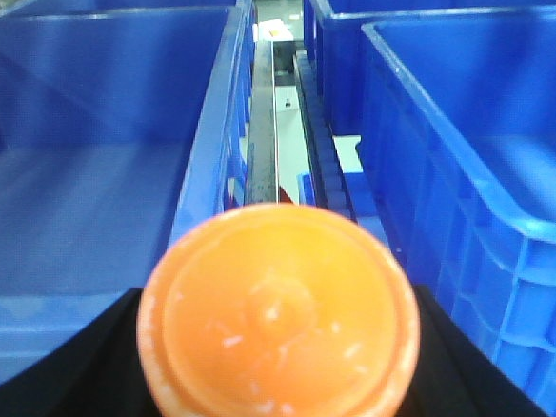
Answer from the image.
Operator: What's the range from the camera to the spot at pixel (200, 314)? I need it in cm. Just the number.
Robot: 8.3
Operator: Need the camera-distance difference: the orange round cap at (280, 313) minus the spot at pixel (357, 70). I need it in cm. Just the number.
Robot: -50.7
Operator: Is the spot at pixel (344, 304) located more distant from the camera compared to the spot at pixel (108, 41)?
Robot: no
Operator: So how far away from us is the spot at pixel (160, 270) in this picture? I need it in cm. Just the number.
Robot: 8.9
